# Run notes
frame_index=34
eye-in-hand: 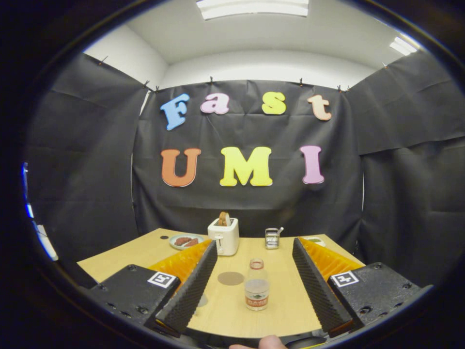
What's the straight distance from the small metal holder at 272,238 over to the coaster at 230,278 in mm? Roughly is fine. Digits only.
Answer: 353
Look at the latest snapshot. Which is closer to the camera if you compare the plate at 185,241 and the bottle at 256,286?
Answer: bottle
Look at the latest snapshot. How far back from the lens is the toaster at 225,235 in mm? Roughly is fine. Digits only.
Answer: 659
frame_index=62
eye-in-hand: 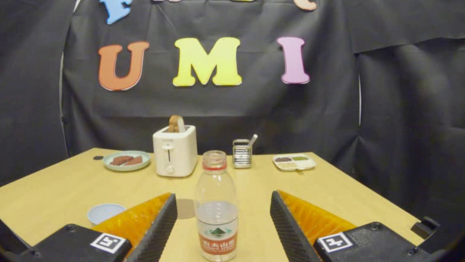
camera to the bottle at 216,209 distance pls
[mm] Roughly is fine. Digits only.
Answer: 219
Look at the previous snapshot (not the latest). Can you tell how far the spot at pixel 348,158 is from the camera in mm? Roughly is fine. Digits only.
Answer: 933
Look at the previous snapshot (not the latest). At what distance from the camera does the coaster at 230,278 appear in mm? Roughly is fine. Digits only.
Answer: 449
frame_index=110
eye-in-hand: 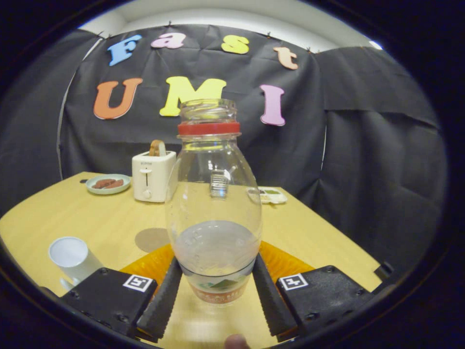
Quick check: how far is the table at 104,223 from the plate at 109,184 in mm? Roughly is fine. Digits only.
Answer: 305
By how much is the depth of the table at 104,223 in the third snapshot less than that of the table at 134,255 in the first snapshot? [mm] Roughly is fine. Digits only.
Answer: 273
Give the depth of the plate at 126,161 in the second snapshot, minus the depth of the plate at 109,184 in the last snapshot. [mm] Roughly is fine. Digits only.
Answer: 182
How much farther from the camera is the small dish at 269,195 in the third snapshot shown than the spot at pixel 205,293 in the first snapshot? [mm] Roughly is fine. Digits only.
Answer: 261
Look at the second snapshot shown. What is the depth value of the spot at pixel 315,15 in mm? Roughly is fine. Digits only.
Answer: 913
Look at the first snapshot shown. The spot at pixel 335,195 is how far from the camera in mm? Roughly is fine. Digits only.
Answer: 923
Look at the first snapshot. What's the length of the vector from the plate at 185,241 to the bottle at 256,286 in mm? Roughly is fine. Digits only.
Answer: 629
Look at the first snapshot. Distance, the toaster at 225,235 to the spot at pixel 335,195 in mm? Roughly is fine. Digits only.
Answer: 803
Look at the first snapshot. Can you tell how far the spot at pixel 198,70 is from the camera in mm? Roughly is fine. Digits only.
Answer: 1441
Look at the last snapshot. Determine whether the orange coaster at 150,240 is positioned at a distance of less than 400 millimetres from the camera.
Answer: yes
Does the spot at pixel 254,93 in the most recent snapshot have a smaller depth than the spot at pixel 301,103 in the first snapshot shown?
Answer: yes
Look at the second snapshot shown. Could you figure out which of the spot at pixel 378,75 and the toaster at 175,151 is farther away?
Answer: spot at pixel 378,75
